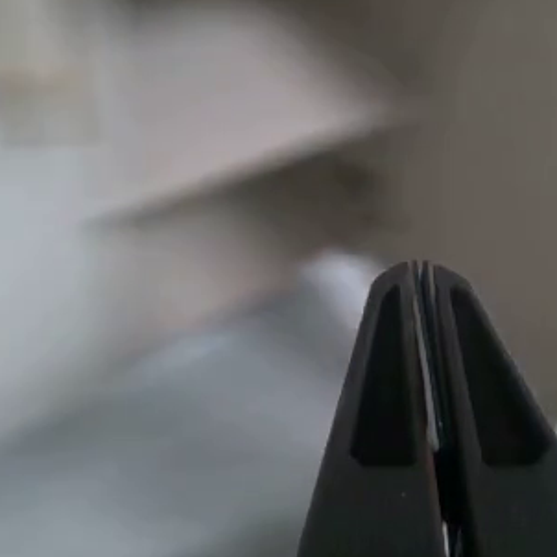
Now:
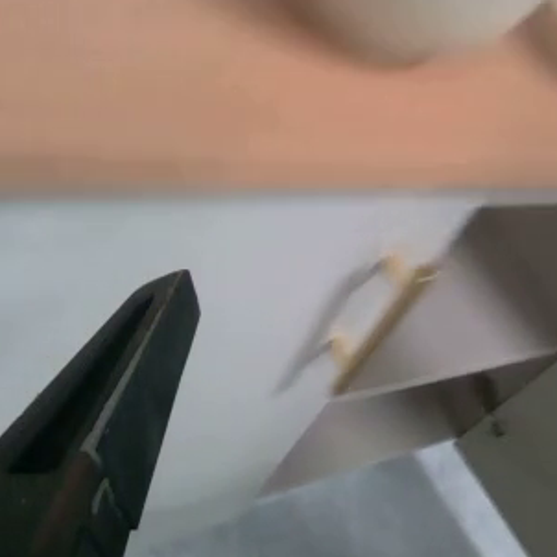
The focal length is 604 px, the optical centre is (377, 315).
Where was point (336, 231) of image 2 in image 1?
out of view
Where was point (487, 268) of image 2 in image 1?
[322, 33]
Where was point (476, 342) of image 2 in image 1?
[320, 115]
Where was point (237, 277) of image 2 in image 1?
out of view
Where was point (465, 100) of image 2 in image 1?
out of view
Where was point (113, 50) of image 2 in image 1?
out of view
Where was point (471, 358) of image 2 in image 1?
[315, 133]
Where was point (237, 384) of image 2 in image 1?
out of view
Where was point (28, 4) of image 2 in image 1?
out of view
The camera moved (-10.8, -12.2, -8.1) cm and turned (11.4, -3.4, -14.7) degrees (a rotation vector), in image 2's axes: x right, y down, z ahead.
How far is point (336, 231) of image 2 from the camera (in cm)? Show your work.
Same point in image 1: out of view, so can't triangulate
Estimated depth ≈ 29.0 cm
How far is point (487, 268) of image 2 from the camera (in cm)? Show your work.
Same point in image 1: (322, 33)
Lens distortion: small
Corrected for the turn = (322, 33) rotated by (-11.4, 3.4, 14.7) degrees = (414, 168)
Shift in y = 168 − 268 = -100 px
Pixels from centre = 168 − 315 = -147 px
Depth = (focal length × move down − pixels from centre × move ahead) ÷ shift = (604 × (-12.2) − (-147) × (-8.1)) ÷ (-100) = (-7368.8 − 1190.7) ÷ (-100) = -8559.5 ÷ (-100) = 85.6 cm
